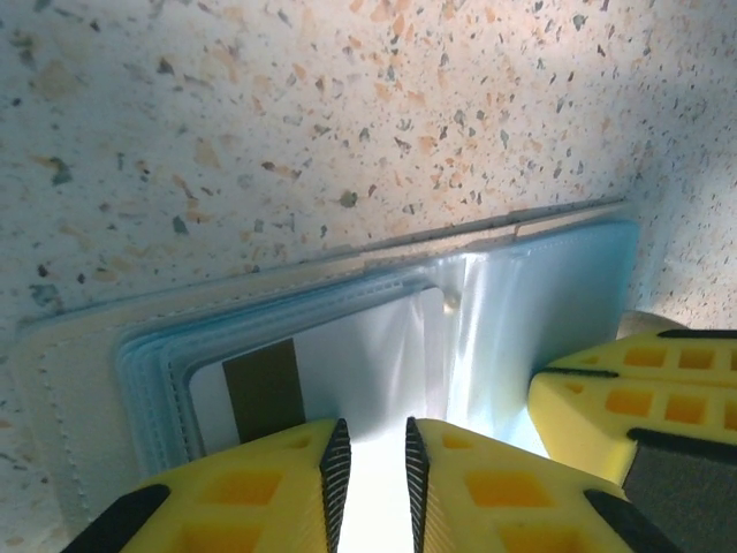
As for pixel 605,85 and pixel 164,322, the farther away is pixel 605,85.
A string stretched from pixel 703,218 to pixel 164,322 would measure 196 millimetres.
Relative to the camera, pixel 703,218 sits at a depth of 175 millimetres.
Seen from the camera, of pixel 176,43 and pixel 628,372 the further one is pixel 628,372.
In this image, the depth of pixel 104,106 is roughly 61 millimetres.
